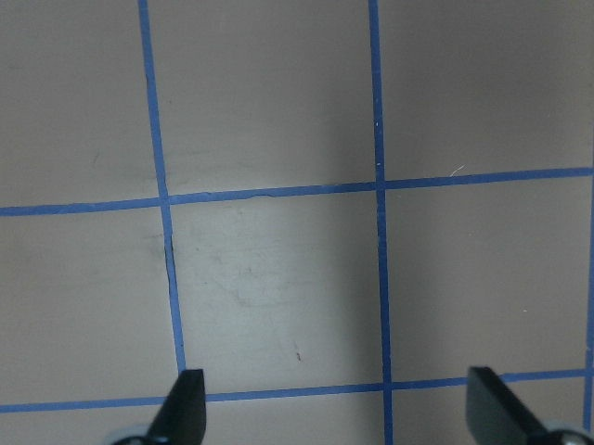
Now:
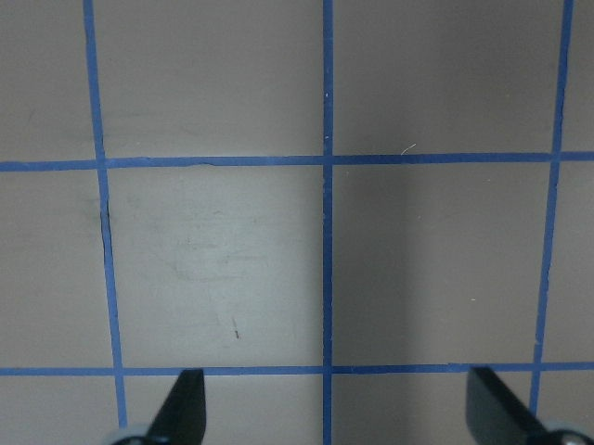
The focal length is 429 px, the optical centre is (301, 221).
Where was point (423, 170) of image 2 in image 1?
[472, 190]
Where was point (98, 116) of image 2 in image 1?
[160, 156]
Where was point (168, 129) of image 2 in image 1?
[227, 164]
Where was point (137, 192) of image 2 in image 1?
[199, 226]
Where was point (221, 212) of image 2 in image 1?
[280, 241]
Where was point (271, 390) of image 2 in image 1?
[334, 409]
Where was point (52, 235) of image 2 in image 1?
[118, 272]
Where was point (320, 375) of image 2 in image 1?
[381, 392]
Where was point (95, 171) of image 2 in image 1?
[158, 208]
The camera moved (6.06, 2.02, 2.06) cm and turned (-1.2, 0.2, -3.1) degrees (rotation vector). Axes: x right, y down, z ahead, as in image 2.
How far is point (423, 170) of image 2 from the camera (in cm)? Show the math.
Match in image 1: (472, 190)
Lens distortion: small
Corrected for the turn = (472, 190) rotated by (1.2, -0.2, 3.1) degrees = (472, 190)
Parallax in x = 472 - 423 = 49 px
Pixels from centre = 472 - 301 = 171 px
Depth = (focal length × move right - pixels from centre × move ahead) / parallax = (429 × 6.06 - 171 × 2.06) / 49 = (2599.74 - 352.26) / 49 = 2247.48 / 49 = 45.9 cm
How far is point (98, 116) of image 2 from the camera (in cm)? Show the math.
Match in image 1: (160, 156)
Lens distortion: small
Corrected for the turn = (160, 156) rotated by (1.2, -0.2, 3.1) degrees = (162, 139)
Parallax in x = 162 - 98 = 64 px
Pixels from centre = 162 - 301 = -139 px
Depth = (focal length × move right - pixels from centre × move ahead) / parallax = (429 × 6.06 - (-139) × 2.06) / 64 = (2599.74 - (-286.34)) / 64 = 2886.08 / 64 = 45.1 cm
